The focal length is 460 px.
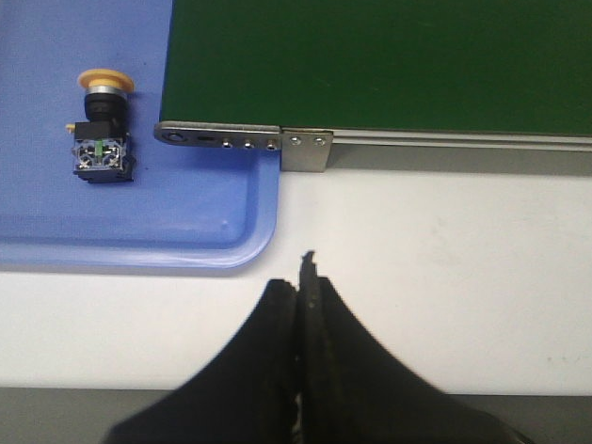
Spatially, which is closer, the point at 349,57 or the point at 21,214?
the point at 349,57

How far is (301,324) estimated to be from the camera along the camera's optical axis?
100 millimetres

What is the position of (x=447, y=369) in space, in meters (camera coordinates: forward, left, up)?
(0.324, -0.104, -0.101)

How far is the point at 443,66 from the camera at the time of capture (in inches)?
11.92

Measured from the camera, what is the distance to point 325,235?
0.341 metres

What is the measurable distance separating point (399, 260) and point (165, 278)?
0.168 metres

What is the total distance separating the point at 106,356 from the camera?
31.0 centimetres

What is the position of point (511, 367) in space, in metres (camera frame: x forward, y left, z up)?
(0.327, -0.149, -0.101)

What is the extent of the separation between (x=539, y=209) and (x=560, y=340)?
0.097 meters

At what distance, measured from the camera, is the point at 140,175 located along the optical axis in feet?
1.127

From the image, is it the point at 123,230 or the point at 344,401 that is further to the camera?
the point at 123,230

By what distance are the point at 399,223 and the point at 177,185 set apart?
0.552ft

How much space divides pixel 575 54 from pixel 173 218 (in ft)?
0.985

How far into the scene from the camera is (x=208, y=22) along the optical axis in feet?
0.997

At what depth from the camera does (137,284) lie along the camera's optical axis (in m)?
0.321

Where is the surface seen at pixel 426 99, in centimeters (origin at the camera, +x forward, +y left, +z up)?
(29.6, -8.5, 7.9)

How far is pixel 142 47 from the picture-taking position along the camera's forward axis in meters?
0.371

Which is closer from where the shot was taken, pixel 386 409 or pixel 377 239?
pixel 386 409

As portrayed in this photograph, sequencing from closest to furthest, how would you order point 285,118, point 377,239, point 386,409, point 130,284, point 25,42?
1. point 386,409
2. point 285,118
3. point 130,284
4. point 377,239
5. point 25,42

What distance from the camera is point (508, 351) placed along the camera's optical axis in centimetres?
32.9

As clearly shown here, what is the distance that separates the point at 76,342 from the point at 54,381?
2.7cm

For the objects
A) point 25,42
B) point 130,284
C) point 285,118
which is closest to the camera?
point 285,118

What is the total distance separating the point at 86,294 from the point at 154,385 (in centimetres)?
7.7
